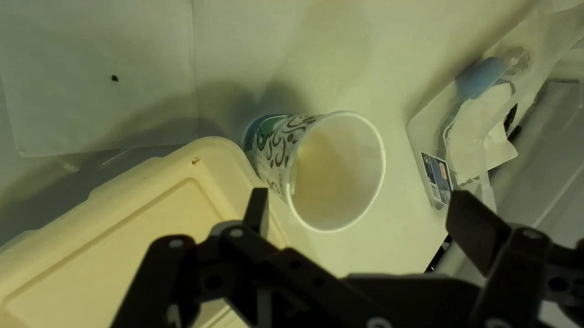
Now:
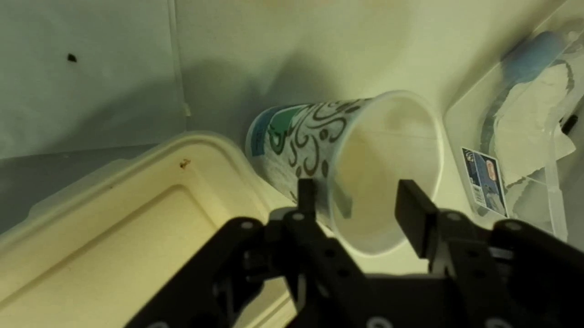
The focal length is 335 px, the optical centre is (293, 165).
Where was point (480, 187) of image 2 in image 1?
[436, 184]
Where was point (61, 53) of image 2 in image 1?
[107, 75]
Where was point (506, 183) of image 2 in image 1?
[459, 182]
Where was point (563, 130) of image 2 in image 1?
[508, 138]
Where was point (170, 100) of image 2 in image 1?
[186, 110]
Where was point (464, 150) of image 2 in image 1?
[423, 154]
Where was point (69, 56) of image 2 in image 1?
[113, 77]
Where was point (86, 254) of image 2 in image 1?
[118, 230]
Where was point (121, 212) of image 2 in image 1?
[145, 198]
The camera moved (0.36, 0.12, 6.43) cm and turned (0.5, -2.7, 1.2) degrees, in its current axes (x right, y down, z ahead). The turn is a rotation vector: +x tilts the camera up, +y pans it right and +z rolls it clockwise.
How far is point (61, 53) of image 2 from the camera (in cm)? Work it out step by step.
Match in image 1: (107, 75)
Lens distortion: small
Without the rotation = (107, 75) rotated by (-0.5, 2.7, -1.2) degrees = (126, 84)
Shift in x = 126 - 61 = 65 px
Pixels from centre = 126 - 293 = -167 px
Depth = (focal length * move right - pixels from centre * move ahead) / shift = (335 * 0.36 - (-167) * 6.43) / 65 = (120.6 - (-1073.81)) / 65 = 1194.41 / 65 = 18.4 cm
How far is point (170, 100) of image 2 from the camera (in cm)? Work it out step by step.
Match in image 1: (186, 110)
Lens distortion: small
Without the rotation = (186, 110) rotated by (-0.5, 2.7, -1.2) degrees = (202, 116)
Shift in x = 202 - 170 = 32 px
Pixels from centre = 202 - 293 = -91 px
Depth = (focal length * move right - pixels from centre * move ahead) / shift = (335 * 0.36 - (-91) * 6.43) / 32 = (120.6 - (-585.13)) / 32 = 705.73 / 32 = 22.1 cm
